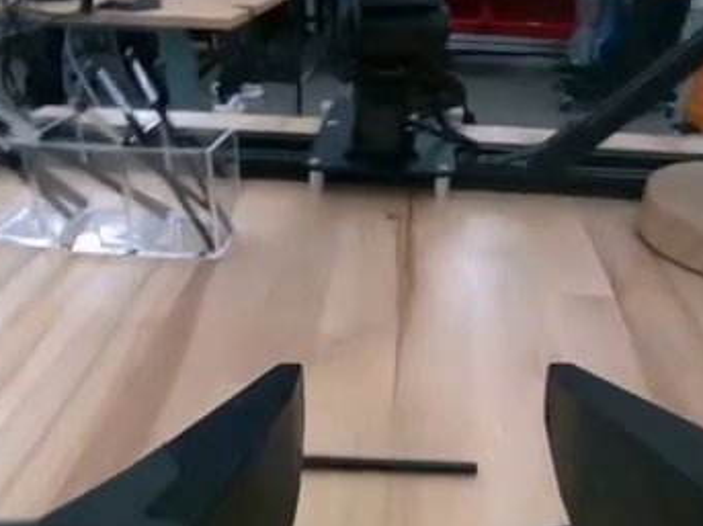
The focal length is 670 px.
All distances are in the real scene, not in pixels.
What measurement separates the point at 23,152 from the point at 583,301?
37.7 cm

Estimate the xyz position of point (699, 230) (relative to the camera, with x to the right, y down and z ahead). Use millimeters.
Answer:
(235, -22, 441)

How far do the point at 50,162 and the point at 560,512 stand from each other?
14.72 inches

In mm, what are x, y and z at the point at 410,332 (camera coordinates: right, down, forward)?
(35, 41, 387)

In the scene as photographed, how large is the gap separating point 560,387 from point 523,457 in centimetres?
22.3

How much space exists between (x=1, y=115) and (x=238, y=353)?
223 mm

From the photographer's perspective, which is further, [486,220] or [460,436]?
[486,220]

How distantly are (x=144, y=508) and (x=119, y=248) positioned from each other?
43.3cm

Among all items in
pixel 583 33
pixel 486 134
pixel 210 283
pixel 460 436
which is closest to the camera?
pixel 460 436

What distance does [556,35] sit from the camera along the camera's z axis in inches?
148.13

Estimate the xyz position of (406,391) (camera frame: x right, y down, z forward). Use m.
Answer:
(0.029, 0.067, 0.342)

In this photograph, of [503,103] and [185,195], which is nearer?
[185,195]

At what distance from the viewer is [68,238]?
1.561 feet

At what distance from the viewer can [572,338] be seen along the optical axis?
1.258 ft

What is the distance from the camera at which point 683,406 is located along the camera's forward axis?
0.332m

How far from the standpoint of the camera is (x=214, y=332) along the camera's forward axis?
0.386m

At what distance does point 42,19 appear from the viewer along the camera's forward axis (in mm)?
1708

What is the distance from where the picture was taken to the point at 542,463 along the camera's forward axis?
0.976ft

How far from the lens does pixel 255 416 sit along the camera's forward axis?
0.084 meters

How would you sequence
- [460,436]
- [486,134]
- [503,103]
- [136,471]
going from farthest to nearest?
1. [503,103]
2. [486,134]
3. [460,436]
4. [136,471]

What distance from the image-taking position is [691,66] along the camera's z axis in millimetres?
507

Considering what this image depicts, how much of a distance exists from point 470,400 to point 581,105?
326.5 cm

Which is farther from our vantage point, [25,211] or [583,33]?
[583,33]
